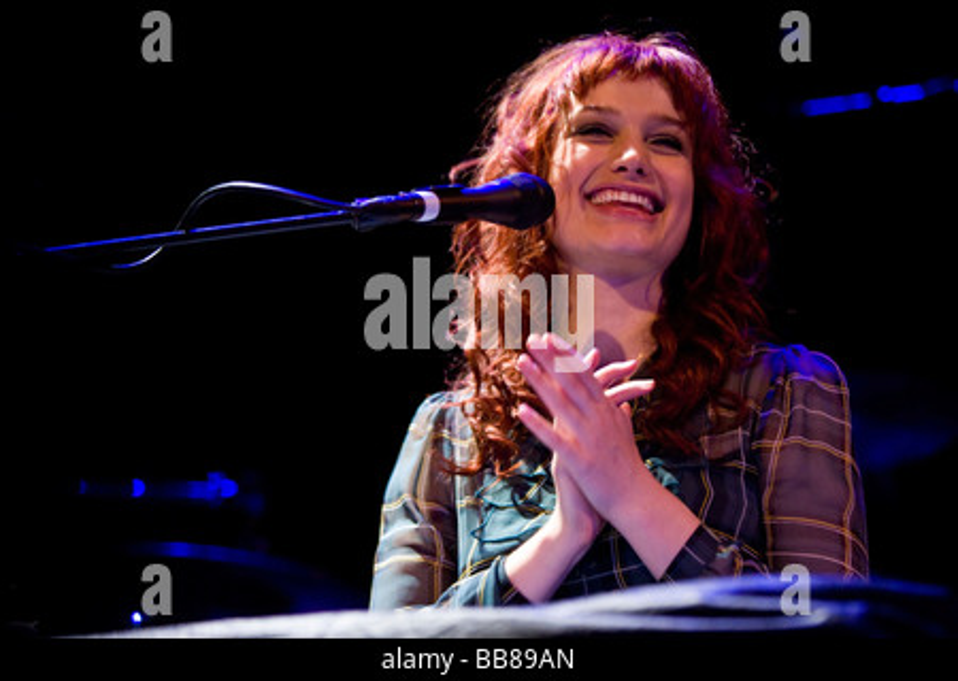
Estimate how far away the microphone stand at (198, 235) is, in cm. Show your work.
Opposite edges: (42, 252), (312, 194)
Real size across the line of sight: about 19.7 cm
Apparent size = sqrt((312 - 42)^2 + (252 - 194)^2) = 276 px
Focal length: about 2890 px
Depth = focal length * real size / apparent size = 2890 * 19.7 / 276 = 206.3 cm
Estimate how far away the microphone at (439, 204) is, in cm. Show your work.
Opposite edges: (354, 225), (554, 194)
Real size across the line of sight: about 14.3 cm
Apparent size = sqrt((554 - 354)^2 + (225 - 194)^2) = 202 px
Depth = focal length * real size / apparent size = 2890 * 14.3 / 202 = 204.6 cm
